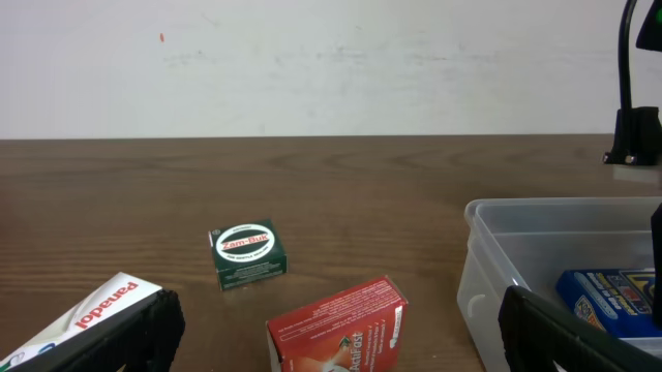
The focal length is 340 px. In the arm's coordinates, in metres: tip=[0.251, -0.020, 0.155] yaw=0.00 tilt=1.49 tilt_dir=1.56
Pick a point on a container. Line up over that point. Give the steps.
Container: pixel (539, 237)
Where the gripper would land: below the picture
Error right in the picture ≈ 0.185 m
Error up in the picture ≈ 0.162 m
Picture right, in the arm's axes = (cos(yaw), sin(yaw)) = (cos(0.00), sin(0.00)) = (1.000, 0.000)
Picture up, in the arm's axes = (-sin(yaw), cos(yaw)) = (0.000, 1.000)
Move = error right · picture right + error up · picture up = 0.185 · (1.000, 0.000) + 0.162 · (0.000, 1.000) = (0.185, 0.162) m
New position = tip + move = (0.251, -0.020) + (0.185, 0.162) = (0.436, 0.142) m
Length of the move = √(0.185² + 0.162²) = 0.246 m
Lined up to begin with (within 0.02 m)? 0.246 ≥ 0.02, so no
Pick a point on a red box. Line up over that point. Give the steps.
Red box: pixel (336, 336)
Where the gripper would land: below the picture
Error right in the picture ≈ 0.007 m
Error up in the picture ≈ 0.058 m
Picture right, in the arm's axes = (cos(yaw), sin(yaw)) = (cos(0.00), sin(0.00)) = (1.000, 0.000)
Picture up, in the arm's axes = (-sin(yaw), cos(yaw)) = (0.000, 1.000)
Move = error right · picture right + error up · picture up = 0.007 · (1.000, 0.000) + 0.058 · (0.000, 1.000) = (0.007, 0.058) m
New position = tip + move = (0.251, -0.020) + (0.007, 0.058) = (0.258, 0.038) m
Length of the move = √(0.007² + 0.058²) = 0.058 m
Lined up to begin with (within 0.02 m)? 0.058 ≥ 0.02, so no
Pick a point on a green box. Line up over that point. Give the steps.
Green box: pixel (249, 254)
Where the gripper would land: below the picture
Error right in the picture ≈ -0.071 m
Error up in the picture ≈ 0.172 m
Picture right, in the arm's axes = (cos(yaw), sin(yaw)) = (cos(0.00), sin(0.00)) = (1.000, 0.000)
Picture up, in the arm's axes = (-sin(yaw), cos(yaw)) = (0.000, 1.000)
Move = error right · picture right + error up · picture up = -0.071 · (1.000, 0.000) + 0.172 · (0.000, 1.000) = (-0.071, 0.172) m
New position = tip + move = (0.251, -0.020) + (-0.071, 0.172) = (0.180, 0.152) m
Length of the move = √((-0.071)² + 0.172²) = 0.186 m
Lined up to begin with (within 0.02 m)? 0.186 ≥ 0.02, so no
